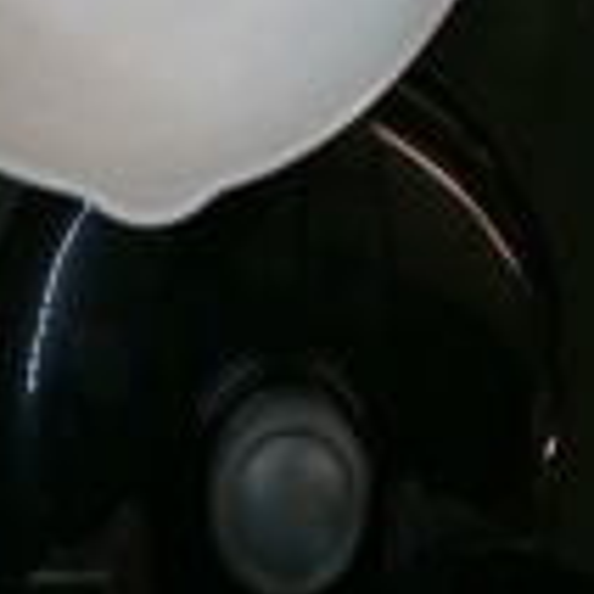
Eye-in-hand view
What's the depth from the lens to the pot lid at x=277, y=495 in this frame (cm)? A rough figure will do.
14 centimetres
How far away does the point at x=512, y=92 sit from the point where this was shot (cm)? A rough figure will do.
17 centimetres
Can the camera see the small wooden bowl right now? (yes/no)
No
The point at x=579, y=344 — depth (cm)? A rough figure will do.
18 centimetres
